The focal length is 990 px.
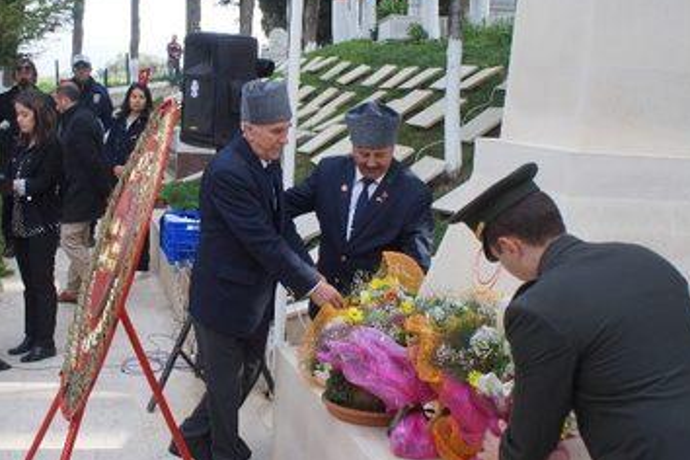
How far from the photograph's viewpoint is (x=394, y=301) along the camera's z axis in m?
3.64

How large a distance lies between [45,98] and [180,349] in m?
2.14

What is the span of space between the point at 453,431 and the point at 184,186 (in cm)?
832

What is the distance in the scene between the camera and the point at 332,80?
60.0 feet

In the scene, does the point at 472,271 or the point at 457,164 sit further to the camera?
the point at 457,164

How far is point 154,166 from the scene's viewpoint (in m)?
3.28

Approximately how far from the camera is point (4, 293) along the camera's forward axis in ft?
28.0

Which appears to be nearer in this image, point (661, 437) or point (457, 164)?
point (661, 437)

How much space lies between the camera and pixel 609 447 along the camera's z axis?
7.65 feet

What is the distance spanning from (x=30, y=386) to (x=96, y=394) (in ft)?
1.46

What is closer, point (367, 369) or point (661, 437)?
point (661, 437)

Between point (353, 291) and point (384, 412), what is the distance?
0.97 m

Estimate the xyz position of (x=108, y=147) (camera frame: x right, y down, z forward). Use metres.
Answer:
(-2.14, -0.75, 8.84)

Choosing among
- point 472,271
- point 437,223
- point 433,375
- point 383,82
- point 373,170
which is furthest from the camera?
point 383,82

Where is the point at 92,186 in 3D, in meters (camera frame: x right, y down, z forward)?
(-1.86, -0.32, 7.20)

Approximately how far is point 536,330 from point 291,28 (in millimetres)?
3752

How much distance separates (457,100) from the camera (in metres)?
10.6

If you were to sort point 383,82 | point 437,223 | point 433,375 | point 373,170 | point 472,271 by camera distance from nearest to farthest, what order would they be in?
point 433,375, point 472,271, point 373,170, point 437,223, point 383,82

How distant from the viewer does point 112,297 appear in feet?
10.4

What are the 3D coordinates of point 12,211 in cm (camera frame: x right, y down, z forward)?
(-230, -13, 675)

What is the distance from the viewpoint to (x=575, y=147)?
3604 millimetres

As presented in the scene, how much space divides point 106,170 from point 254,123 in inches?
132

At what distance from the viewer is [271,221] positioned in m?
4.43
